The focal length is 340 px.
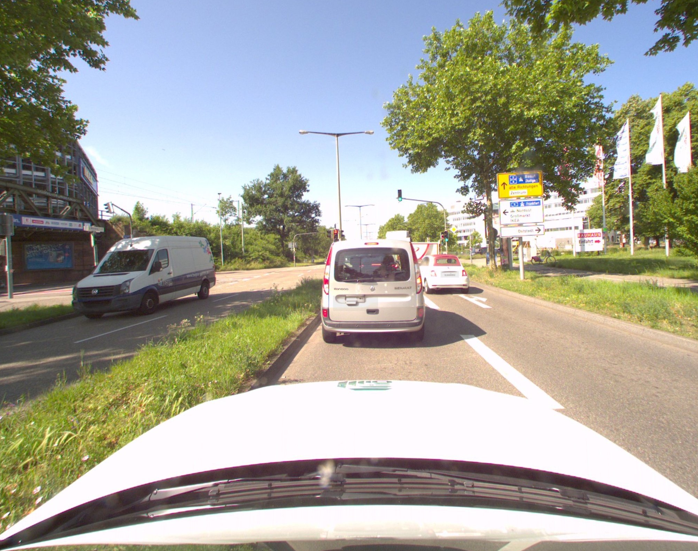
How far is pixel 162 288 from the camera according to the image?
11862mm

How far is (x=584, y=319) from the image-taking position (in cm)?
738

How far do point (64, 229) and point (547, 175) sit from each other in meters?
41.4

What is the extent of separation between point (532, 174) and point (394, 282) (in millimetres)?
12805

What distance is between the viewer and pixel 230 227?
56.6m

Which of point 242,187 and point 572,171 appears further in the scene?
point 242,187

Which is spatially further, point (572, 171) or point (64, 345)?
point (572, 171)

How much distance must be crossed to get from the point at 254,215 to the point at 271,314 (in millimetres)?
69245

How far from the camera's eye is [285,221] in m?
67.1

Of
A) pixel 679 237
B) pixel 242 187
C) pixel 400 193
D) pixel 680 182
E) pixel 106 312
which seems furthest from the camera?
pixel 242 187

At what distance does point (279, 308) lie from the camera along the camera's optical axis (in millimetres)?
7694

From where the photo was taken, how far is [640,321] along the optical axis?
245 inches

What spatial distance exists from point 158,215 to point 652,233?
49153 millimetres

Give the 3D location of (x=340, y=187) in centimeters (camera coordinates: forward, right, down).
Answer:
(2386, -60, -628)

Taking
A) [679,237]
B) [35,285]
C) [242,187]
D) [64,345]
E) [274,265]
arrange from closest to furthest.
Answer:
[64,345] → [679,237] → [35,285] → [274,265] → [242,187]

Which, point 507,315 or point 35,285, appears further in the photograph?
point 35,285

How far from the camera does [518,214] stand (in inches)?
588

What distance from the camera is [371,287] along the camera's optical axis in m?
5.31

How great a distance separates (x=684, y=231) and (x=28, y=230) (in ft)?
152

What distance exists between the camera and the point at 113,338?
7568 mm

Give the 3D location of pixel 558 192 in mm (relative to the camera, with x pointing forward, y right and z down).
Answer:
(16541, 10672, -4159)

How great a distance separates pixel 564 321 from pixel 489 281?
320 inches

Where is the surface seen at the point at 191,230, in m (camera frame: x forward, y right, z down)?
(45.12, -20.79, -5.97)
